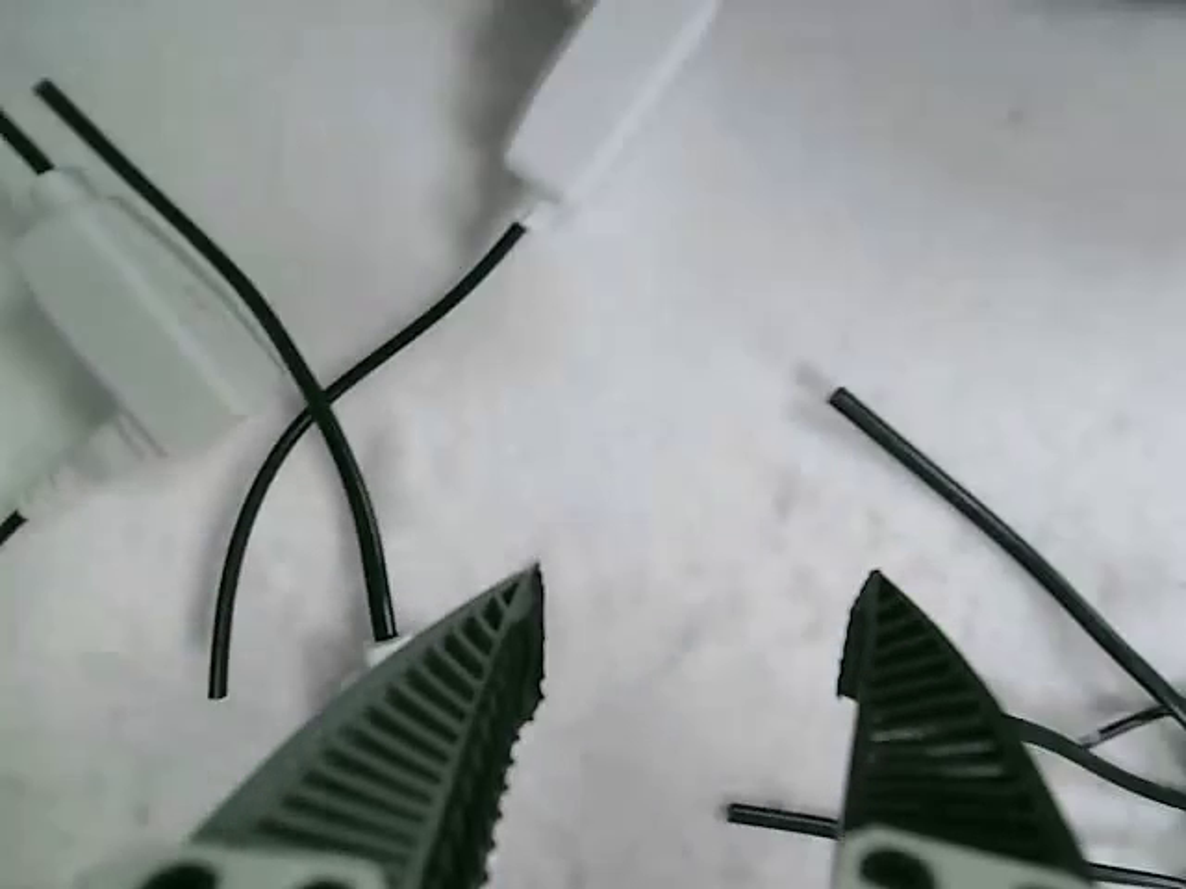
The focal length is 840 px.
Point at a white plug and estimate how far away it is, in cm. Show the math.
Position in the image: (619, 56)
Edge pixels: (559, 50), (646, 114)
Size in pixels = √((646 − 559)² + (114 − 50)²) = 108 px
True size ≈ 2.1 cm
Depth = focal length × true size / size in pixels = 840 × 2.1 / 108 = 16.3 cm
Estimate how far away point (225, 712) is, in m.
0.204
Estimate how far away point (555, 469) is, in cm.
19.6
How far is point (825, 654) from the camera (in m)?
0.210
